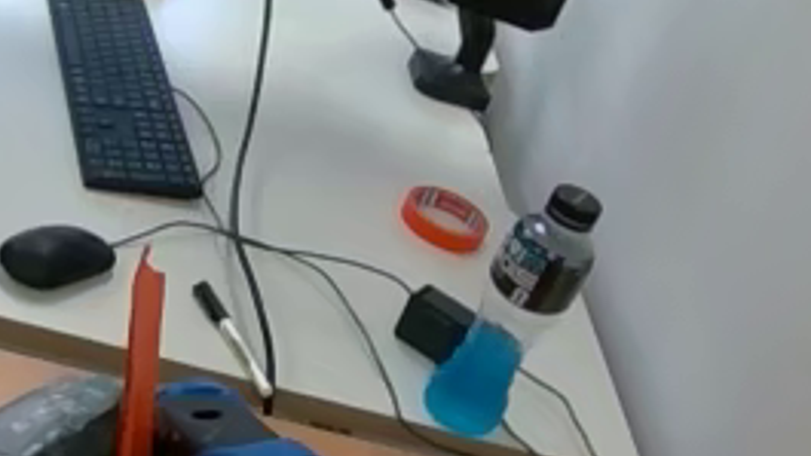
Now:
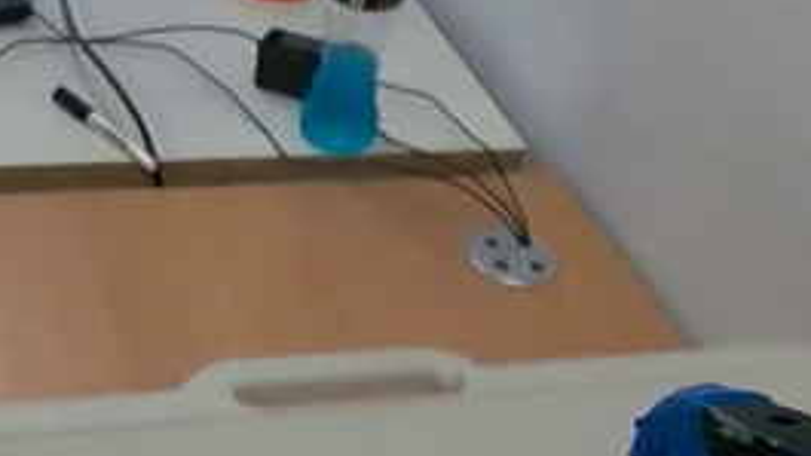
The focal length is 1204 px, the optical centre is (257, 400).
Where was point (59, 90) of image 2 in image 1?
[202, 284]
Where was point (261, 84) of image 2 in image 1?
[401, 336]
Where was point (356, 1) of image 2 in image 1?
[518, 297]
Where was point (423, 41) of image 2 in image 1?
[575, 340]
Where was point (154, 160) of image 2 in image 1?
[270, 386]
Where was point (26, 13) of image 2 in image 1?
[195, 194]
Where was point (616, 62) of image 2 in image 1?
[762, 434]
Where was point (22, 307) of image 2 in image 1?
out of view
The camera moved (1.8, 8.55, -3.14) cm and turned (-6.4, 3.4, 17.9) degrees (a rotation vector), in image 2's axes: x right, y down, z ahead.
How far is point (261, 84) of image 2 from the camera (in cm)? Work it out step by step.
In image 1: (401, 336)
Lens distortion: small
Corrected for the turn = (401, 336) rotated by (6.4, -3.4, -17.9) degrees = (284, 172)
Shift in y = 172 - 84 = 88 px
Pixels from centre = 172 - 400 = -228 px
Depth = (focal length * move down - pixels from centre * move ahead) / shift = (1204 * 8.55 - (-228) * (-3.14)) / 88 = (10294.2 - 715.92) / 88 = 9578.28 / 88 = 108.8 cm
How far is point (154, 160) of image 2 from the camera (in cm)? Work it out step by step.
In image 1: (270, 386)
Lens distortion: small
Corrected for the turn = (270, 386) rotated by (6.4, -3.4, -17.9) degrees = (173, 261)
Shift in y = 261 - 160 = 101 px
Pixels from centre = 261 - 400 = -139 px
Depth = (focal length * move down - pixels from centre * move ahead) / shift = (1204 * 8.55 - (-139) * (-3.14)) / 101 = (10294.2 - 436.46) / 101 = 9857.74 / 101 = 97.6 cm
